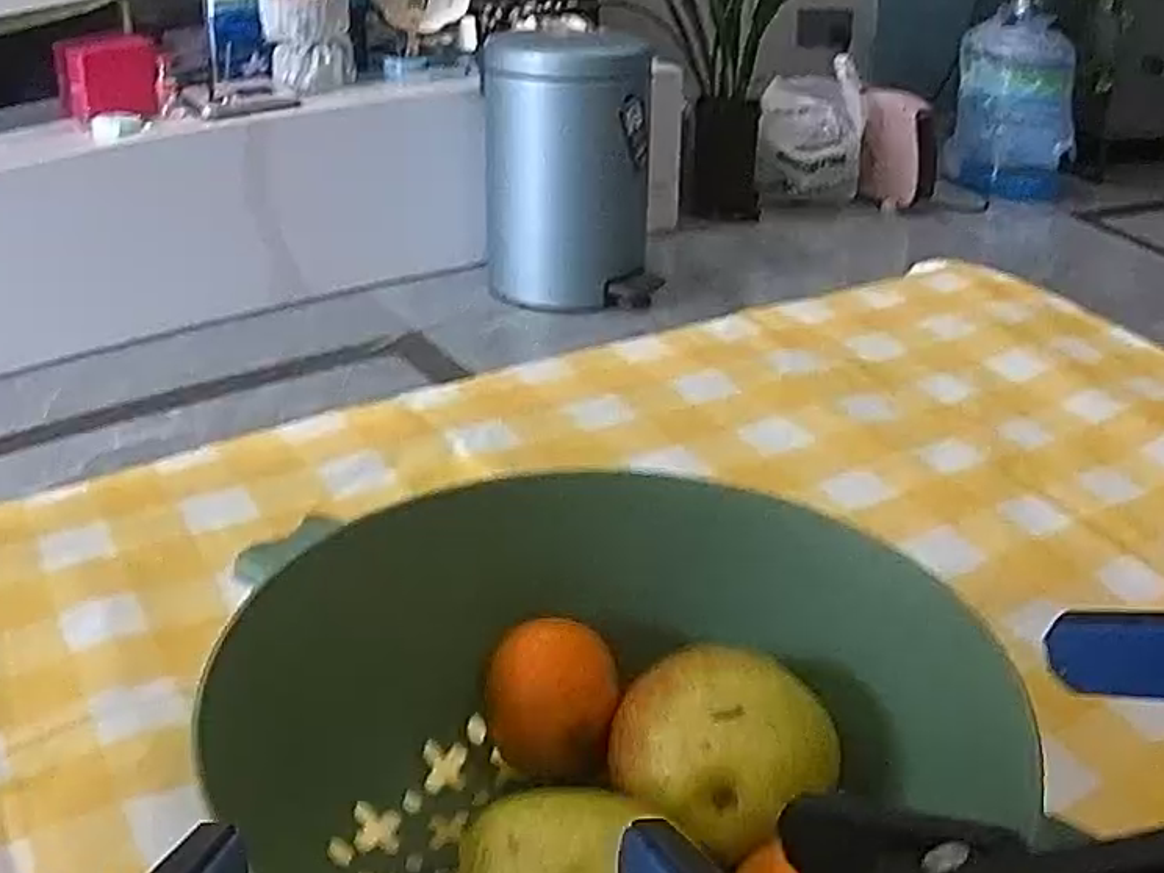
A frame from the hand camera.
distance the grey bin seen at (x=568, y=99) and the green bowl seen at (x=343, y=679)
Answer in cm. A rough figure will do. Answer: Approx. 141cm
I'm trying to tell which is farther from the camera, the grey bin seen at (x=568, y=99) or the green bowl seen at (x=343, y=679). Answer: The grey bin
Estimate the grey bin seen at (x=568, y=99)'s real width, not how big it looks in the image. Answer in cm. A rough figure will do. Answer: Approx. 23cm
